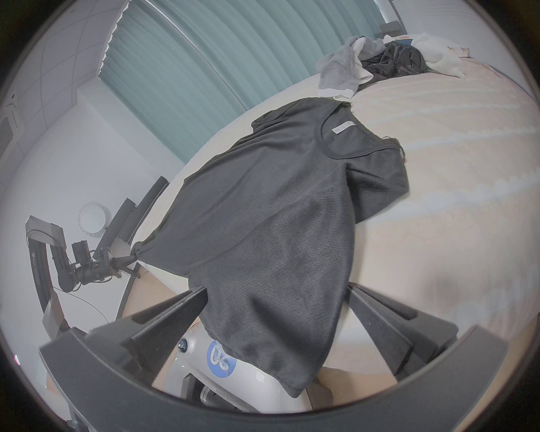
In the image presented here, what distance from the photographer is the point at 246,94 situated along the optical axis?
130.6cm

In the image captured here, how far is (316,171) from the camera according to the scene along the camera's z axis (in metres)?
0.153

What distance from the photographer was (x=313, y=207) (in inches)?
4.68

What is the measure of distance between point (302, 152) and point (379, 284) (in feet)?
0.603

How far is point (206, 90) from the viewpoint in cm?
130.6

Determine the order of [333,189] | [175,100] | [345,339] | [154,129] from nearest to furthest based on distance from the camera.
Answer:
[345,339] → [333,189] → [175,100] → [154,129]

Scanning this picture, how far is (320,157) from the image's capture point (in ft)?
0.542

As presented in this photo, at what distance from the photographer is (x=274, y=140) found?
0.275 m

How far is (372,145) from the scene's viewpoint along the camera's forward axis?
13.0cm

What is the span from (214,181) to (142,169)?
2.469 m

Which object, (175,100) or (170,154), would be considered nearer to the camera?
(175,100)

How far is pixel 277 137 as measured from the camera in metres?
0.279

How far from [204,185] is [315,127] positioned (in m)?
0.305

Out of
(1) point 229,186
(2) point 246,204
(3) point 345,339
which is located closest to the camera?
(3) point 345,339

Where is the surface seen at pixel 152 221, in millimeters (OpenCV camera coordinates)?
(-585, 28, 608)

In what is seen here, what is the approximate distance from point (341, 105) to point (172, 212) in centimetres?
52.4

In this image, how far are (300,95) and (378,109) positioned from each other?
0.427m

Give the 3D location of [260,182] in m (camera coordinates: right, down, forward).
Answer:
(-0.014, -0.050, 0.211)

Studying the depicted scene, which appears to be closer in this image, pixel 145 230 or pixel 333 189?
pixel 333 189

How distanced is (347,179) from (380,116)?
14.7 cm

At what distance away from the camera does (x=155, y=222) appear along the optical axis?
1.781 feet

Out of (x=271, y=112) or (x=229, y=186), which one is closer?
(x=229, y=186)

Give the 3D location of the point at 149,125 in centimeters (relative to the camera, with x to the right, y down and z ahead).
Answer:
(-196.5, -147.3, 170.7)
